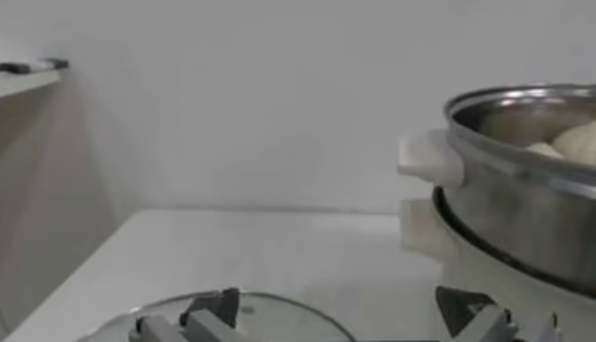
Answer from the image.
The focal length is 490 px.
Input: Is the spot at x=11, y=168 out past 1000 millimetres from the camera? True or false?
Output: False.
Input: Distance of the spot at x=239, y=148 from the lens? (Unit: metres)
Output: 0.712 metres.
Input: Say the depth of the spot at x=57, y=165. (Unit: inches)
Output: 29.6 inches.
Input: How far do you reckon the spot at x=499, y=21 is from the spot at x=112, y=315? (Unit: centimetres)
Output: 56.5 centimetres.
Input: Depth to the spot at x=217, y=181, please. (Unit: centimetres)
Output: 73.3 centimetres.
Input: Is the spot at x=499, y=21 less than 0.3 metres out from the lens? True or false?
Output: False.
